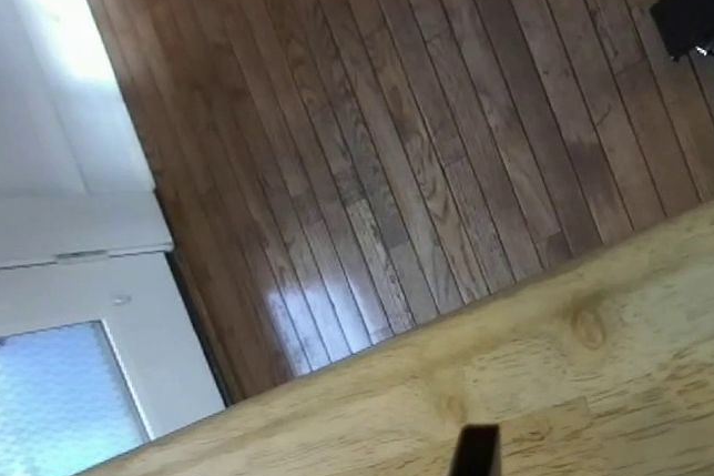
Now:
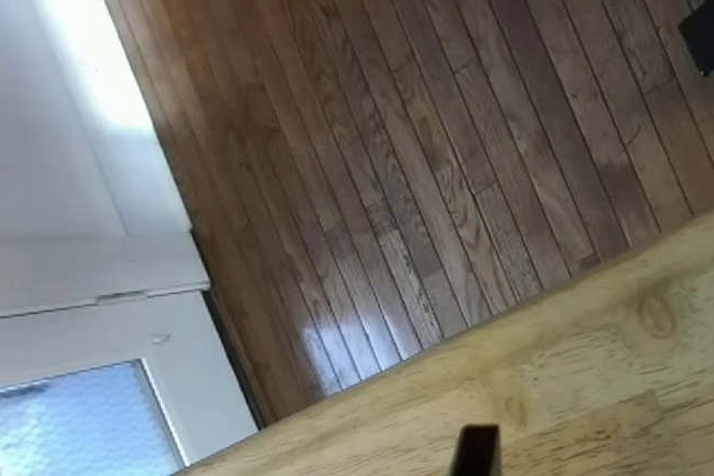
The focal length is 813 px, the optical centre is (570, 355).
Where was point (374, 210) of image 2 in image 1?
[342, 178]
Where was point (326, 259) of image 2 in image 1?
[293, 225]
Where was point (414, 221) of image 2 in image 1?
[382, 191]
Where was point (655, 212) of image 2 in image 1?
[623, 193]
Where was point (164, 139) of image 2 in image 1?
[128, 95]
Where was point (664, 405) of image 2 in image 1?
[594, 411]
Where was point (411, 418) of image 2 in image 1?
[358, 411]
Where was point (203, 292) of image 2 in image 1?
[166, 254]
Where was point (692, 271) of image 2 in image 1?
[623, 287]
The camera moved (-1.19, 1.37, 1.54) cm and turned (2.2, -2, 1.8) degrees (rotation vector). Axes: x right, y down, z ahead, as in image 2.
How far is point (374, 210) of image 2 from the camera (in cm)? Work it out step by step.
Match in image 1: (342, 178)
Lens distortion: small
With the camera's turn undone = (342, 178) rotated by (-2.2, 2, -1.8) degrees = (369, 219)
Shift in y = 219 - 210 = 9 px, too small to triangulate
Depth ~ 160.3 cm
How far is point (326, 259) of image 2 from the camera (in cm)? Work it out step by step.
Match in image 1: (293, 225)
Lens distortion: small
With the camera's turn undone = (293, 225) rotated by (-2.2, 2, -1.8) degrees = (322, 266)
Shift in y = 266 - 259 = 7 px, too small to triangulate
Depth ~ 169.1 cm
